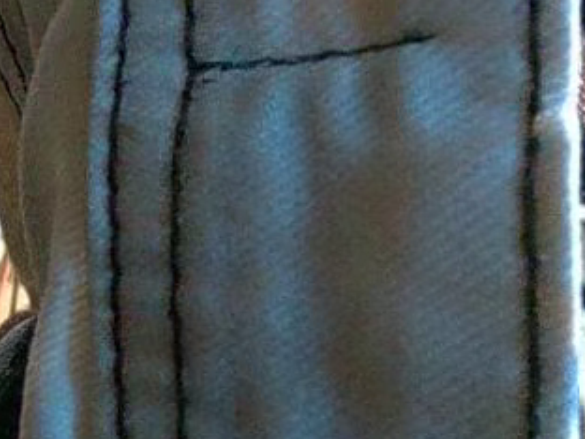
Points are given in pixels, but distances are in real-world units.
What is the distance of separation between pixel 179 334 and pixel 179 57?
0.075 ft

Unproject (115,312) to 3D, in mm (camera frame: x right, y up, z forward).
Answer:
(-15, -8, 64)

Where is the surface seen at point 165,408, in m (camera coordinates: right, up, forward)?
(-0.011, -0.016, 0.063)

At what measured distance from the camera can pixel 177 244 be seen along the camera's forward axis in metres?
0.06

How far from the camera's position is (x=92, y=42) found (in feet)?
0.22

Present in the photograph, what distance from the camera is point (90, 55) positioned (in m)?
0.07

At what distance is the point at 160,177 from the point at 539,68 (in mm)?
31

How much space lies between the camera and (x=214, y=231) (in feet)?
0.20

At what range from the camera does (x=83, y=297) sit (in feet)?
0.21

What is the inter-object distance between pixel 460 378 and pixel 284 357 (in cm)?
1.4

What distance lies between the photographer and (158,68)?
0.06m

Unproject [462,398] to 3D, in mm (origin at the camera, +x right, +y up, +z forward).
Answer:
(13, -14, 57)

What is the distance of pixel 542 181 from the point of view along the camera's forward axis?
0.186ft

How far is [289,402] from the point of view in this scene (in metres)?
0.06

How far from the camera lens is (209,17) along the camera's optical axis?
6.4cm

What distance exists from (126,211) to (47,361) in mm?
15

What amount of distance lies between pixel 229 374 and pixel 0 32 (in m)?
0.08
